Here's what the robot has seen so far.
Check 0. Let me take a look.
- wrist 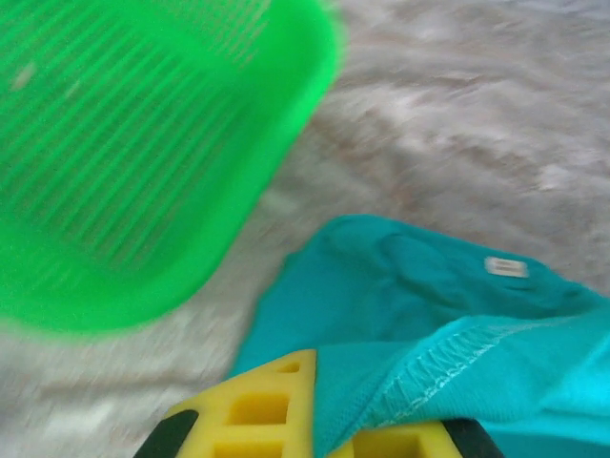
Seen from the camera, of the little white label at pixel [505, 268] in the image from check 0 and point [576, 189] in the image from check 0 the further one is point [576, 189] in the image from check 0.
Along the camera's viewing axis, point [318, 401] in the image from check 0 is 6.5cm out.
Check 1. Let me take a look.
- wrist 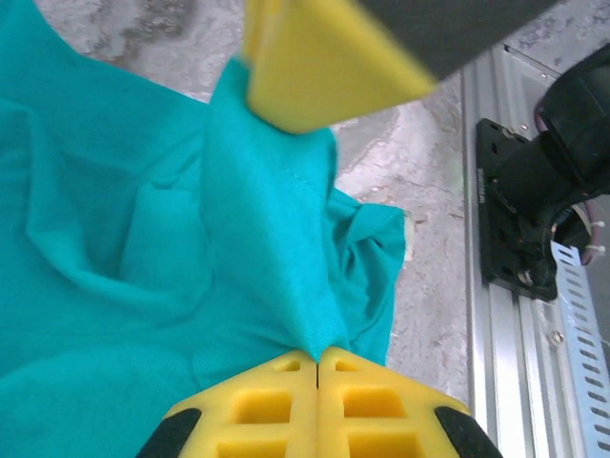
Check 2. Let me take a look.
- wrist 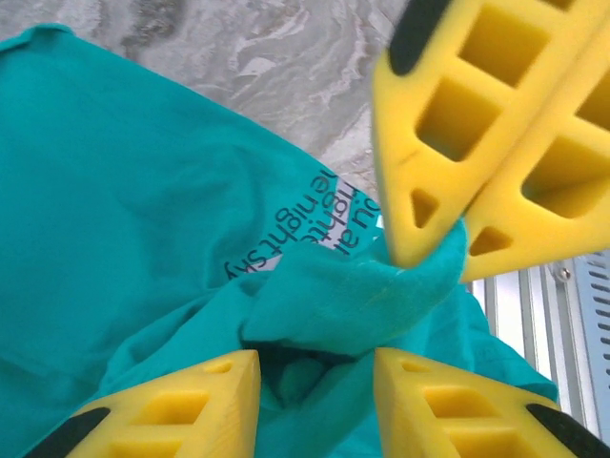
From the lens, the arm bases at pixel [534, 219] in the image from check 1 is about 32.9cm away.
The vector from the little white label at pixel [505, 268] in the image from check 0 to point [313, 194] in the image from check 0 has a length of 18.7cm.
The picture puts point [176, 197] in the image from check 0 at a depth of 27.9cm.
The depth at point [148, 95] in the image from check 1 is 26.4cm.
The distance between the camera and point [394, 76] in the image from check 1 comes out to 6.9cm.
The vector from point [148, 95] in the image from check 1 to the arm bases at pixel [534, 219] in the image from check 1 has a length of 33.2cm.
